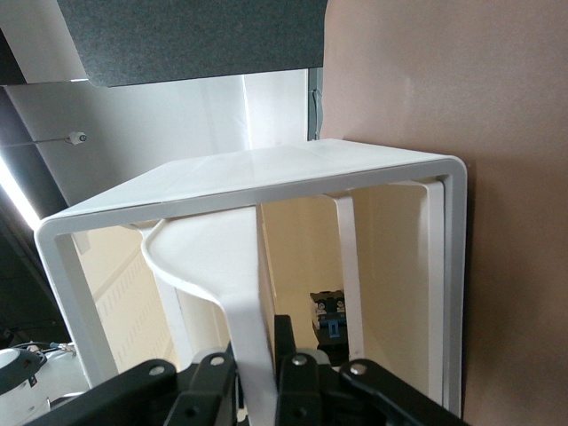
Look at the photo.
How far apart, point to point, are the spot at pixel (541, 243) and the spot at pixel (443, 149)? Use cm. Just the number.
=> 11.2
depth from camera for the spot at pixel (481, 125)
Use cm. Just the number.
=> 23.0
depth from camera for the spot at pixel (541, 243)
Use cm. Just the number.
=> 19.3
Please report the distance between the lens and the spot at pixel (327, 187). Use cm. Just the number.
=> 22.9
